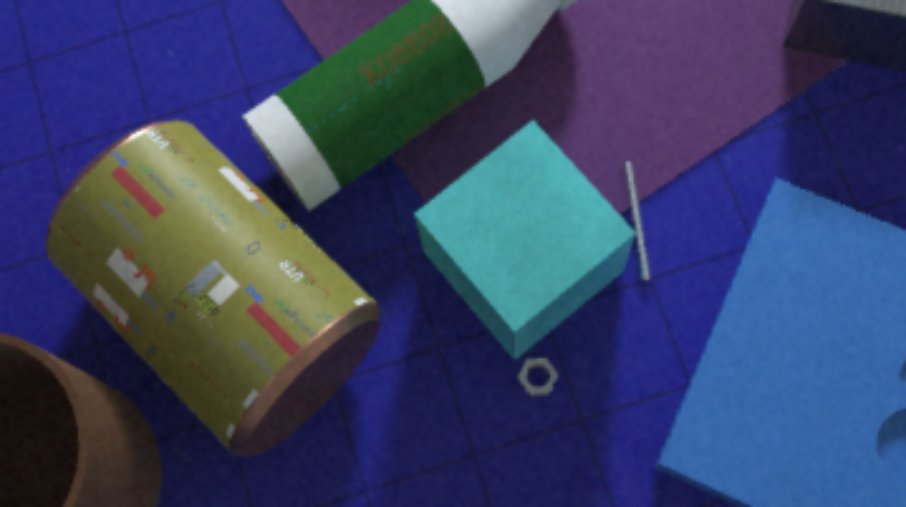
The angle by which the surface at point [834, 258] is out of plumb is 90 deg.
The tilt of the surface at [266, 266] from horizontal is 28 deg.
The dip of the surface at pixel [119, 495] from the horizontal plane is 90 deg.
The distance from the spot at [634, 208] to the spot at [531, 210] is 3 in.
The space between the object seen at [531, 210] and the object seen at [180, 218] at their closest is 1 in.
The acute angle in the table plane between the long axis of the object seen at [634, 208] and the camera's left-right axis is 84 deg.
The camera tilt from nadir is 15 deg.
